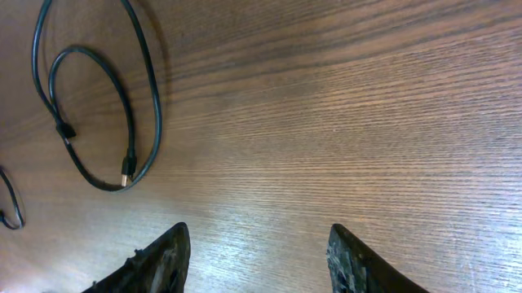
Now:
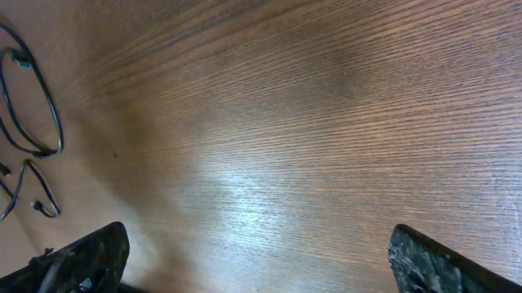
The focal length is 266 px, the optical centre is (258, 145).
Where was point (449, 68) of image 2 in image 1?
[421, 140]
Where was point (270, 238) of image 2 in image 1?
[248, 274]
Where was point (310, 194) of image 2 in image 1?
[291, 235]
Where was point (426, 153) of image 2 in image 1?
[399, 210]
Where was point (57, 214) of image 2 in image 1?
[21, 226]
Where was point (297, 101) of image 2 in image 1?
[288, 148]
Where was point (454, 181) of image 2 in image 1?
[422, 238]
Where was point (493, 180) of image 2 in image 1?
[453, 240]
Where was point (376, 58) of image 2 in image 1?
[361, 122]
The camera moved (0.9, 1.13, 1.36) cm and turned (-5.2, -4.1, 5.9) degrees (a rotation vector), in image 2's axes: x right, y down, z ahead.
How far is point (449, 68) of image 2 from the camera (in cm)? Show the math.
Match in image 1: (421, 140)
Lens distortion: small
Corrected for the turn = (421, 140) rotated by (5.2, 4.1, -5.9) degrees = (447, 96)
Disparity in y = 96 - 68 = 28 px
Pixels from centre = 96 - 145 = -49 px
Depth = (focal length * move down - pixels from centre * move ahead) / disparity = (266 * 1.13 - (-49) * 1.36) / 28 = (300.58 - (-66.64)) / 28 = 367.22 / 28 = 13.1 cm
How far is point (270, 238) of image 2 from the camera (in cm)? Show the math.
Match in image 1: (248, 274)
Lens distortion: small
Corrected for the turn = (248, 274) rotated by (5.2, 4.1, -5.9) degrees = (279, 245)
Disparity in x = 279 - 270 = 9 px, too small to triangulate
Depth by eye ~ 23.7 cm
